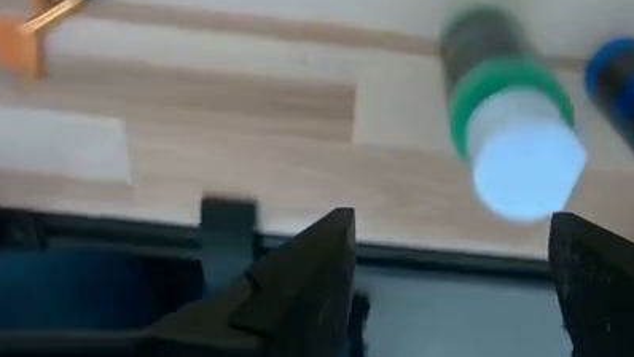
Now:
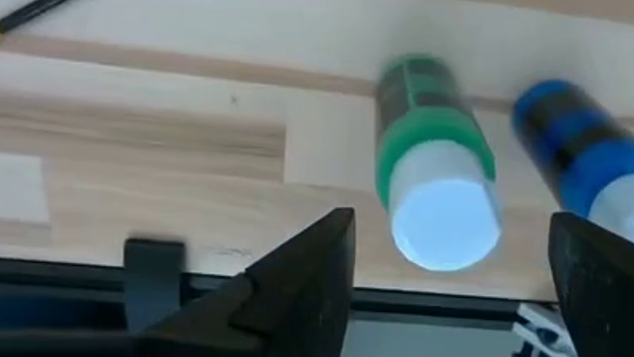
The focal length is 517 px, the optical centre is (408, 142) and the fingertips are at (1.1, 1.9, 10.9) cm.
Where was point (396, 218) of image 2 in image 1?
[477, 169]
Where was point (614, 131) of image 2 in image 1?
out of view
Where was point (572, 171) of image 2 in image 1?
out of view
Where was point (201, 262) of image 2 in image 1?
[272, 221]
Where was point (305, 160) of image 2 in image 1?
[374, 120]
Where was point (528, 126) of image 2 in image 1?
[603, 85]
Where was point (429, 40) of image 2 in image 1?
out of view
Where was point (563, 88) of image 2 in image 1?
out of view
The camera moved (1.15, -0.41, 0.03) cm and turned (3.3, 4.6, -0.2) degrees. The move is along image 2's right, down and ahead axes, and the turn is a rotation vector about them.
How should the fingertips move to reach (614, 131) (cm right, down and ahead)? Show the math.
Same point in image 1: out of view, so can't triangulate
Estimated depth ≈ 16.7 cm
Right of the camera = (x − centre x) × depth / focal length = (614 − 408) × 16.7 / 517 = 6.7 cm
Down from the camera = (y − centre y) × depth / focal length = (131 − 142) × 16.7 / 517 = -0.4 cm
From the fingertips = (right, down, depth) − fingertips = (6.7, -0.4, 16.7) − (1.1, 1.9, 10.9) = (5.6, -2.3, 5.8) cm
Between the fingers? no
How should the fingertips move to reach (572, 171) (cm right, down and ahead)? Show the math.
Same point in image 1: out of view, so can't triangulate
Estimated depth ≈ 16.1 cm
Right of the camera = (x − centre x) × depth / focal length = (572 − 408) × 16.1 / 517 = 5.1 cm
Down from the camera = (y − centre y) × depth / focal length = (171 − 142) × 16.1 / 517 = 0.9 cm
From the fingertips = (right, down, depth) − fingertips = (5.1, 0.9, 16.1) − (1.1, 1.9, 10.9) = (4.0, -1.0, 5.2) cm
Between the fingers? no
